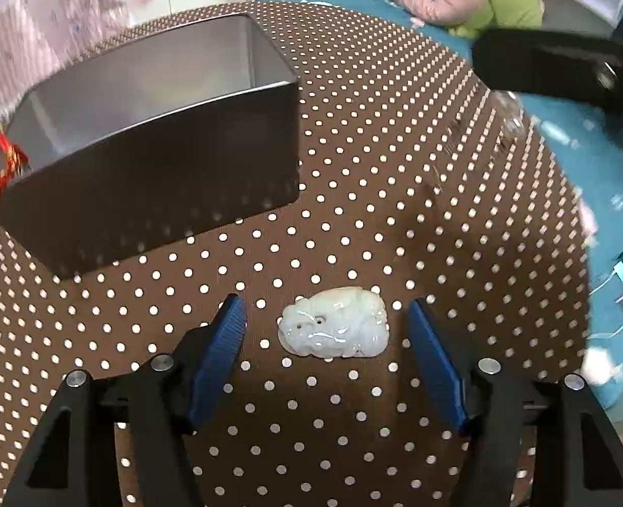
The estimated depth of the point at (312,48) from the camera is 9.4 in.
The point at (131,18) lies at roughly 32.8 in from the camera.
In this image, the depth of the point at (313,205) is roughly 6.1 in.
